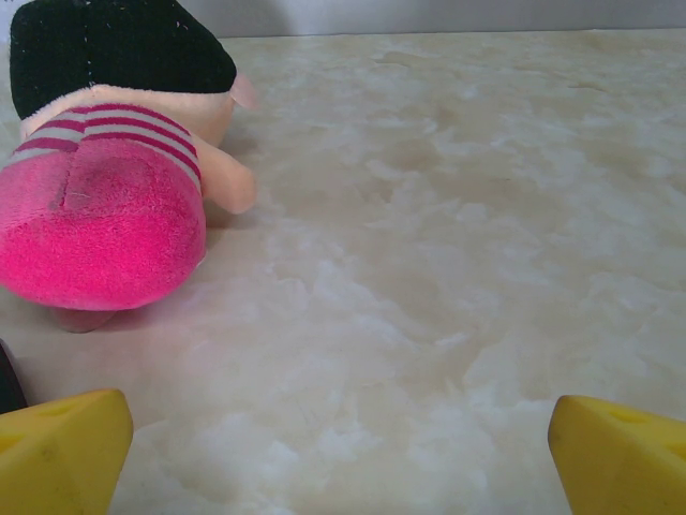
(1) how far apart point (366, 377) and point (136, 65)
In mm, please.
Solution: My estimate is 176 millimetres.
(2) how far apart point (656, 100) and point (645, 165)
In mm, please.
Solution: My estimate is 96 millimetres.
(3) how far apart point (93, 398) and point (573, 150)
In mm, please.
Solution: My estimate is 299 millimetres.
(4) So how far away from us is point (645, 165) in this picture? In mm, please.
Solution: I'd estimate 266 millimetres.
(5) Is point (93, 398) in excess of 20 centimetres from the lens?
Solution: No.
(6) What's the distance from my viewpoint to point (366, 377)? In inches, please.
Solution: 6.8 inches from the camera.
